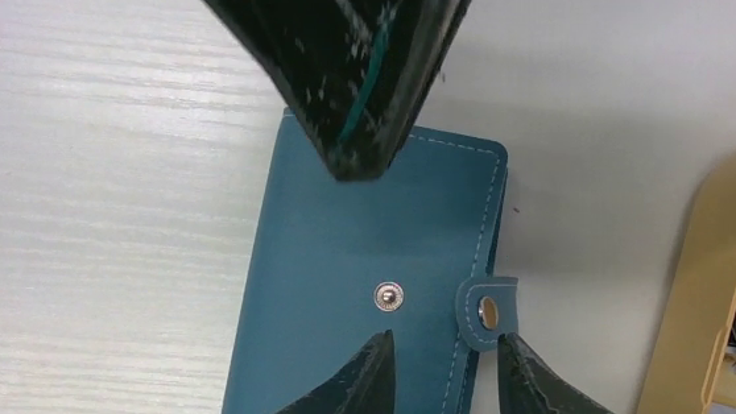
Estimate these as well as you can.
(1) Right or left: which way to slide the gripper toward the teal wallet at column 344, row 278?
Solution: left
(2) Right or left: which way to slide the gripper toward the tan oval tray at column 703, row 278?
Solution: right
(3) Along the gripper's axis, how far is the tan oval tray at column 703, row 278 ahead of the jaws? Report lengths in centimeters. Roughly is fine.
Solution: ~4 cm
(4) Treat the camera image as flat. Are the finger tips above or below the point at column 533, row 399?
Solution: above
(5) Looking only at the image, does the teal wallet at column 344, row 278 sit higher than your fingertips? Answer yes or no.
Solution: yes
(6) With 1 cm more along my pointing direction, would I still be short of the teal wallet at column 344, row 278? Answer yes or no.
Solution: yes
